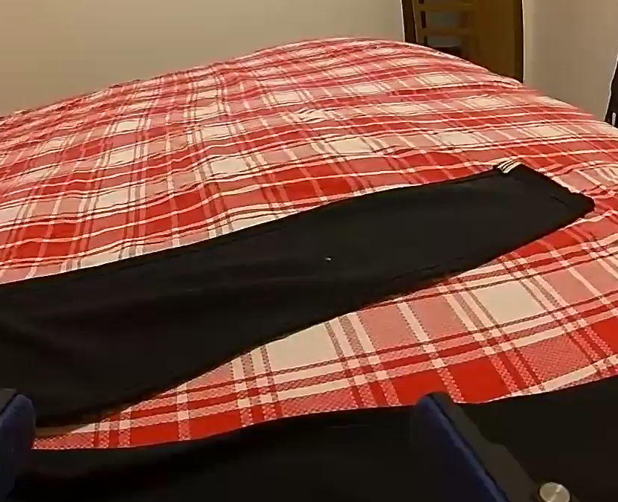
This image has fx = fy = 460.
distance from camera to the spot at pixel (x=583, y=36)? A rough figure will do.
82 in

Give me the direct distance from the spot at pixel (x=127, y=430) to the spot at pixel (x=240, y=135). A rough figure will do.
21 in

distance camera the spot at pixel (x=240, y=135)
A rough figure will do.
27 in

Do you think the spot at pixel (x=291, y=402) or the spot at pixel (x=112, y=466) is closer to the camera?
the spot at pixel (x=112, y=466)

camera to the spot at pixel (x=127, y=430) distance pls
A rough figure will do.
10 in

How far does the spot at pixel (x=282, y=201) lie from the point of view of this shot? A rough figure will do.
19 in

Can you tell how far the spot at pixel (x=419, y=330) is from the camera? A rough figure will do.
12 in

